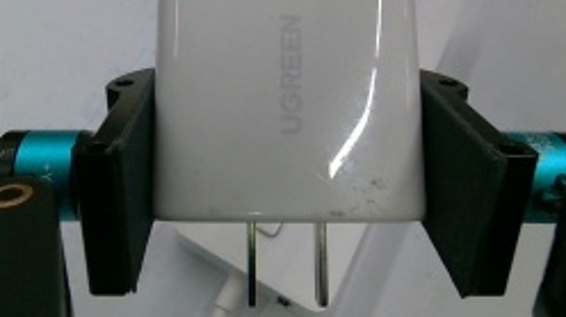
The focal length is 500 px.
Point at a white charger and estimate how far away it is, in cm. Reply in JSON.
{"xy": [288, 122], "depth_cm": 9.1}
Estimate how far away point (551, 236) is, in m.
0.275
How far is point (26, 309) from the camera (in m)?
0.050
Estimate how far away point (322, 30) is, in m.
0.092
